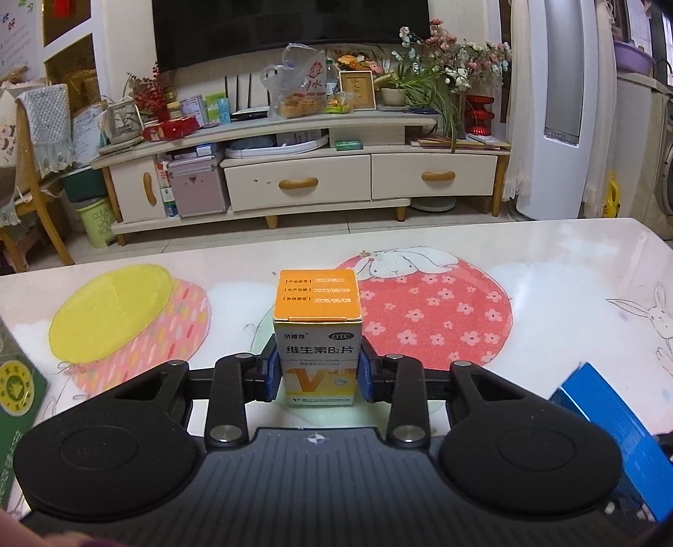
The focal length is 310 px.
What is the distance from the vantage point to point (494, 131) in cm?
116.9

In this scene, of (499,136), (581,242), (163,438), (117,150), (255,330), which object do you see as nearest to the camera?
(163,438)

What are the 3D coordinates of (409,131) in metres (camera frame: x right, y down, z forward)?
(0.339, -0.517, 1.078)

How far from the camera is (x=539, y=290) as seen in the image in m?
0.182

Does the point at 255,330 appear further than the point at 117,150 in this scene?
No

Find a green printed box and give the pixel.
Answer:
[17,387]

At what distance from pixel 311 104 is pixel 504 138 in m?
0.851

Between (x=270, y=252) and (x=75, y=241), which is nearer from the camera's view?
(x=270, y=252)

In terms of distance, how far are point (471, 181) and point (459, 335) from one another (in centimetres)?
112.1

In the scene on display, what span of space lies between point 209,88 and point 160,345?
4.235 feet

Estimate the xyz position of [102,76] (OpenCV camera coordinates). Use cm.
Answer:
(-101.2, -88.1, 96.8)

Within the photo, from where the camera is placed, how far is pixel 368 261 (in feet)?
0.757

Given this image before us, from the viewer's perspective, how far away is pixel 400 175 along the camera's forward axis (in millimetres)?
1065

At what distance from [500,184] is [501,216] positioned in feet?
0.461

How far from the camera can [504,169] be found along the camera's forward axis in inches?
41.93

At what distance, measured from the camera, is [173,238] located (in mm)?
1169

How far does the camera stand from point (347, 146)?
3.348 feet

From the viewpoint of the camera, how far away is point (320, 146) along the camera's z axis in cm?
104.9
